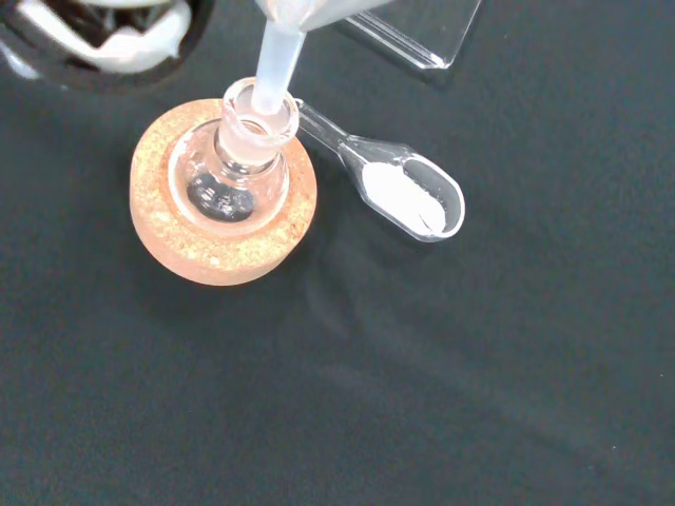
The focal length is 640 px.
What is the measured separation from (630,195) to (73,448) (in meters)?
0.327

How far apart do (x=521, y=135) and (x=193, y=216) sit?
0.205 metres

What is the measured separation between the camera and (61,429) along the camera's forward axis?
0.254 m

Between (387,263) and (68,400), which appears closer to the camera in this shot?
(68,400)

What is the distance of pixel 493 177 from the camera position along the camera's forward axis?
35.9 cm

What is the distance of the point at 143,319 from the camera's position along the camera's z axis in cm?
27.6

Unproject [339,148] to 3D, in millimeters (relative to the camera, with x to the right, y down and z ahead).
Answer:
(-1, -53, 320)

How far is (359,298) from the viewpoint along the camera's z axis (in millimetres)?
311

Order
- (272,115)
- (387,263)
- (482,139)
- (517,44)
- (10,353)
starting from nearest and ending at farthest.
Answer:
(272,115) → (10,353) → (387,263) → (482,139) → (517,44)

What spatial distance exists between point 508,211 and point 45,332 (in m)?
0.238

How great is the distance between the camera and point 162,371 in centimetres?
27.2

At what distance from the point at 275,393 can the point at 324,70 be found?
6.73 inches

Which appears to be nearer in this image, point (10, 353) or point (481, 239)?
point (10, 353)

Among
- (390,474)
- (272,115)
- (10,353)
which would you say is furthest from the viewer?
(390,474)

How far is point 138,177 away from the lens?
0.265m

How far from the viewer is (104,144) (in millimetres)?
292

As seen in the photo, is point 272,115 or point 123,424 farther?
point 123,424

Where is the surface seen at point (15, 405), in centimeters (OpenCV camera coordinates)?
(-12.5, 5.9, 25.1)

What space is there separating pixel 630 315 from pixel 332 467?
19.2cm

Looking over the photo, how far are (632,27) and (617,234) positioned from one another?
0.154m

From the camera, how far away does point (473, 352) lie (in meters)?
0.323

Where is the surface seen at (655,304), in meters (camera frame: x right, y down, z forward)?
(0.179, 0.029, 0.371)

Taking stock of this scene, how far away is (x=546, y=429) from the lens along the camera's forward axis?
324 millimetres
